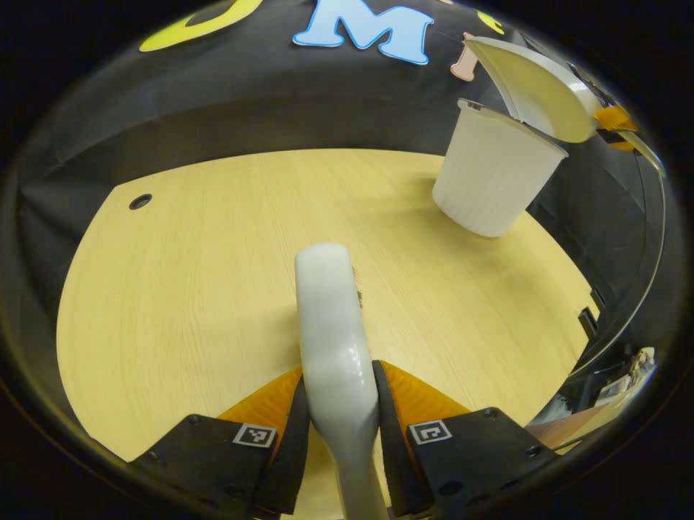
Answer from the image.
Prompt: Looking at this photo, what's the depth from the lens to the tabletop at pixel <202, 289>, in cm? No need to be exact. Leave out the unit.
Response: 24

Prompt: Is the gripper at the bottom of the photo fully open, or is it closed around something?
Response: Closed around something

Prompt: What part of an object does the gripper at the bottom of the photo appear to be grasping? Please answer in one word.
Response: Handle

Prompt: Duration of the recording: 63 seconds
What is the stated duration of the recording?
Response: 63 seconds

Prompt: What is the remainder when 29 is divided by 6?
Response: The remainder is 5.

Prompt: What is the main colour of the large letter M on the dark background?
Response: Light blue

